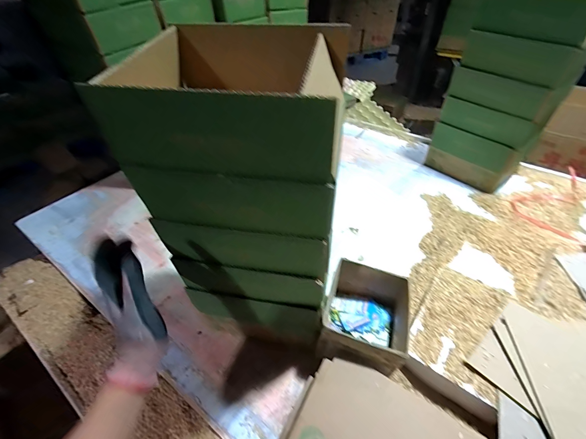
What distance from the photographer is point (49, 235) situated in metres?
0.791

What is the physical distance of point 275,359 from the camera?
0.592 meters

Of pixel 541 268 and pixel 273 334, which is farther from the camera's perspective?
pixel 541 268

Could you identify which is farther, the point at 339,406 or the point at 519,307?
the point at 519,307

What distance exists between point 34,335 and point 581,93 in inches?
100.59

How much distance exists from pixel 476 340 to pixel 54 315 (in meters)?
0.905

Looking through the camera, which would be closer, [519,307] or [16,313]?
[519,307]

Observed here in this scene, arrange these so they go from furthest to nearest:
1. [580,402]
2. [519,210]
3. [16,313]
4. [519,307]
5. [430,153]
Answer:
[430,153] > [519,210] > [16,313] > [519,307] > [580,402]

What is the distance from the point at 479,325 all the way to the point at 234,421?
491mm

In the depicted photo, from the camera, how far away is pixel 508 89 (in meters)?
0.790

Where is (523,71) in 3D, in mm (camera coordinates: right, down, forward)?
(583, -374, 736)

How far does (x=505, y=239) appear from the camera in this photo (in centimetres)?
79.9

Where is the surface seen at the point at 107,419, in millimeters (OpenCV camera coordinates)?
(-202, 218, 316)

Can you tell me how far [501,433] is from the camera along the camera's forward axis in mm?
442

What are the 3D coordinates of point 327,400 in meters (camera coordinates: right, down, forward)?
(0.057, 0.299, 0.479)

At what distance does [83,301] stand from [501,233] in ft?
3.624

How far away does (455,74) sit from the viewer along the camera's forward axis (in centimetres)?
87.9

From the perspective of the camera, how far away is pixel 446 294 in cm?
61.0

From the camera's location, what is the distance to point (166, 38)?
36.7 cm

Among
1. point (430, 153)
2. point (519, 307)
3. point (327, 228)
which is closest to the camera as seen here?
point (327, 228)

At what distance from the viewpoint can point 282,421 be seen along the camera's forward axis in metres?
0.522

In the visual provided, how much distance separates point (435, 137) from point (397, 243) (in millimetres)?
435

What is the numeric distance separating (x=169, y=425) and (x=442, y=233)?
2.553ft
